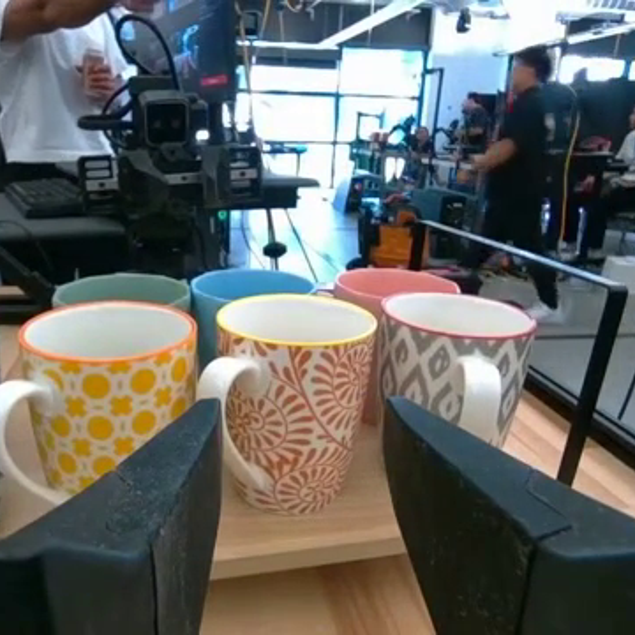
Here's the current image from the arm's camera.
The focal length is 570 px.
Moving straight along its axis, the tool tip reaches the level of the patterned mugs seen at column 298, row 415 after 0.162 m.
